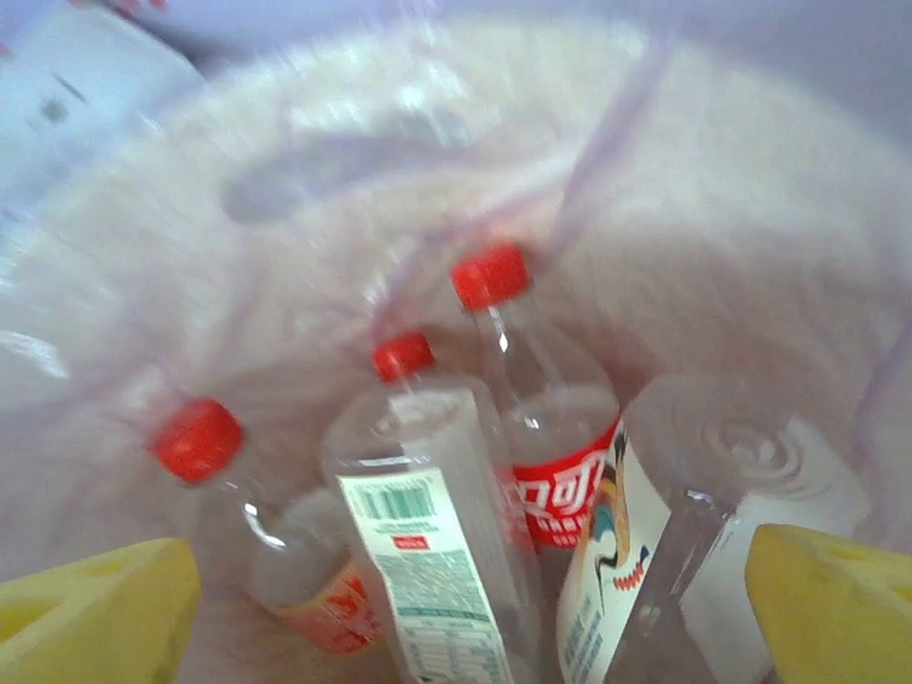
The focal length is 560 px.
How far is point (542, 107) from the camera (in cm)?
15.9
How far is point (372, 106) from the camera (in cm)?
16.8
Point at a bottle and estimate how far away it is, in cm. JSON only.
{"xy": [413, 452], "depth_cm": 18.5}
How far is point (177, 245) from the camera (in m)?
0.18
